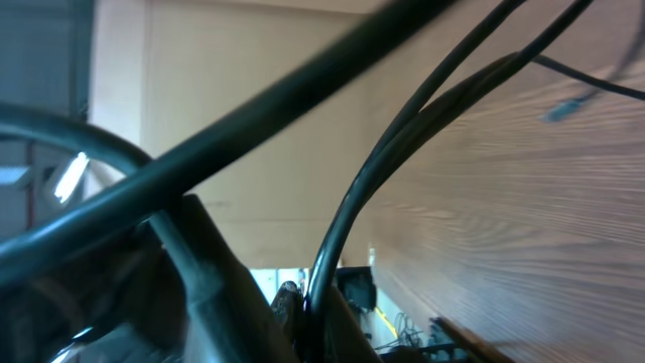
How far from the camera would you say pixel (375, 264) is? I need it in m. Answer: approx. 0.989 meters
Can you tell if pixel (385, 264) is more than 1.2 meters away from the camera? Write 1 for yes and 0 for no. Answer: 0
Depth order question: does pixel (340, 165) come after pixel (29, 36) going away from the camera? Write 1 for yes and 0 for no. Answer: 0
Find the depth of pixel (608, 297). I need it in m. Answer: approx. 0.307 meters
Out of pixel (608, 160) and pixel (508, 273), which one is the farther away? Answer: pixel (508, 273)
